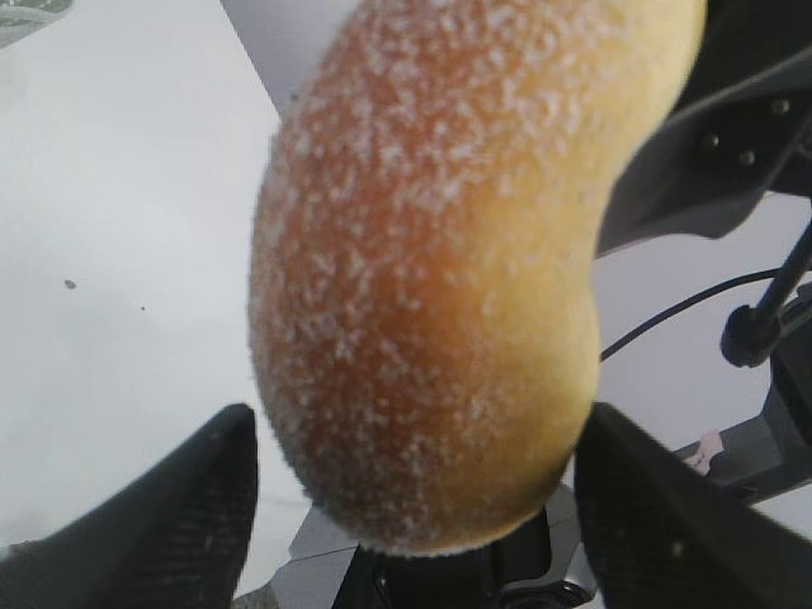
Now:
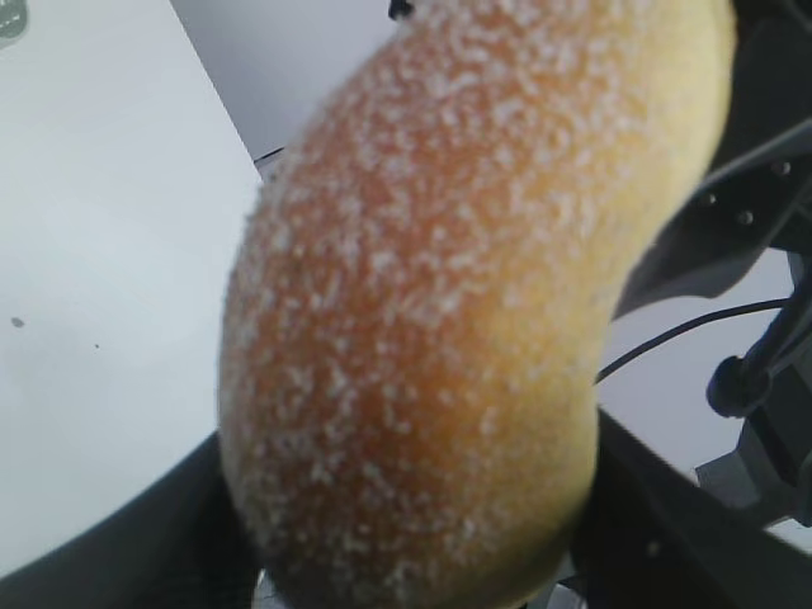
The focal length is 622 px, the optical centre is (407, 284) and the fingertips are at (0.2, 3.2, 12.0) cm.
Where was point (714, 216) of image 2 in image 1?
[716, 157]
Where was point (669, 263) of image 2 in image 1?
[667, 201]
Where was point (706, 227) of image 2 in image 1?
[706, 168]
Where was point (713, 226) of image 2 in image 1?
[715, 167]
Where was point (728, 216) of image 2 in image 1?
[730, 158]
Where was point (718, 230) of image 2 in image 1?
[720, 171]
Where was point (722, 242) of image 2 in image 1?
[723, 183]
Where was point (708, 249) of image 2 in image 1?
[708, 188]
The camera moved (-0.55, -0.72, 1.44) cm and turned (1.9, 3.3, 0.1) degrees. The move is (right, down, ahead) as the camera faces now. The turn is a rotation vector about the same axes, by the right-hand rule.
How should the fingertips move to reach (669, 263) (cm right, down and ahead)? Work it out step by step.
In image 1: (667, 201)
Lens distortion: small
Without the rotation = (667, 201) rotated by (-1.9, -3.3, -0.1) degrees = (625, 223)
Parallax in x = 625 - 669 = -44 px
Pixels from centre = 625 - 407 = 218 px
Depth = (focal length * move right - pixels from centre * move ahead) / parallax = (622 * (-0.55) - 218 * 1.44) / (-44) = (-342.1 - 313.92) / (-44) = -656.02 / (-44) = 14.9 cm
Right of the camera = (x - centre x) * depth / focal length = (669 - 407) * 14.9 / 622 = 6.3 cm
Down from the camera = (y - centre y) * depth / focal length = (263 - 284) * 14.9 / 622 = -0.5 cm
Offset = (right, down, depth) - fingertips = (6.3, -0.5, 14.9) - (0.2, 3.2, 12.0) = (6.1, -3.7, 2.9) cm
Between the fingers? no
